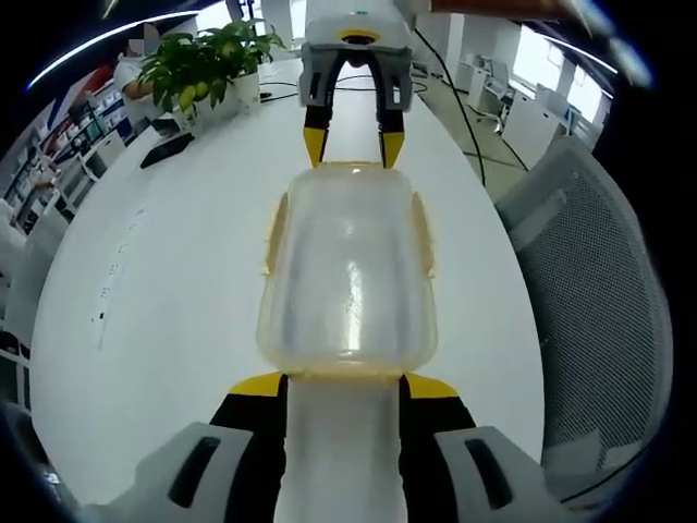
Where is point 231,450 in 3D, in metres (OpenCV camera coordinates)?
(-0.033, 0.053, 0.046)

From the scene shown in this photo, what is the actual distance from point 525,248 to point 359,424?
0.310 metres

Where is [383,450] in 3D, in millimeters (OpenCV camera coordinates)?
(32, 146, 142)

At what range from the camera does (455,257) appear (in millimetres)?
234

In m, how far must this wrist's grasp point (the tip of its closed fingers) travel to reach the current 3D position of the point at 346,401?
0.068

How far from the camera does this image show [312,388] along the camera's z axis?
165 mm

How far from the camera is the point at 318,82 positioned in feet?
0.484

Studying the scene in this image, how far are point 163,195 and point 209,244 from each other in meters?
0.205

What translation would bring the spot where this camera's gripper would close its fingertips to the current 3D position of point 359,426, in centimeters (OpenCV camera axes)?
(1.5, 7.6, 3.0)

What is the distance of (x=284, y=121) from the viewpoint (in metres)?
0.413

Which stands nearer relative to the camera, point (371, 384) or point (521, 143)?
point (371, 384)

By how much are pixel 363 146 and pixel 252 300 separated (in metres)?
0.296

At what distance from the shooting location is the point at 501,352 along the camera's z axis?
7.01 inches

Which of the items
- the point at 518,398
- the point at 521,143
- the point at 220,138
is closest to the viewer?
the point at 518,398

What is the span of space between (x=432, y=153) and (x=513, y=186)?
154 millimetres

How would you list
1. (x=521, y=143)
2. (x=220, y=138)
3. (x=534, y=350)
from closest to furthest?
(x=534, y=350)
(x=220, y=138)
(x=521, y=143)

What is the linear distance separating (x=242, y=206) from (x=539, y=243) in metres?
0.411

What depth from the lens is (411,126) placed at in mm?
394

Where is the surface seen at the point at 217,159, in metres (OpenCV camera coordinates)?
(-0.238, -0.205, 0.348)

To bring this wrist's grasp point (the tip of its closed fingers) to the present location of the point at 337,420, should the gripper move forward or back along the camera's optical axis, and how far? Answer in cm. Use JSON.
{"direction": "forward", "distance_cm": 3.3}

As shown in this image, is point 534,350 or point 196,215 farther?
point 196,215

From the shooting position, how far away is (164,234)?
0.850ft

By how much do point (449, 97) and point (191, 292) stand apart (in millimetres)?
4242

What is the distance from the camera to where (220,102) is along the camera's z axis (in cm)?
40.2

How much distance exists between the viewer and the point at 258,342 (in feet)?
0.602

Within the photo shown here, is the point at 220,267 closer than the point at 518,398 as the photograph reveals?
No

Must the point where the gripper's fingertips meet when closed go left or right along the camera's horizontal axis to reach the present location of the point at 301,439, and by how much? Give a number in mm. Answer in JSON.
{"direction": "left", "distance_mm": 33}
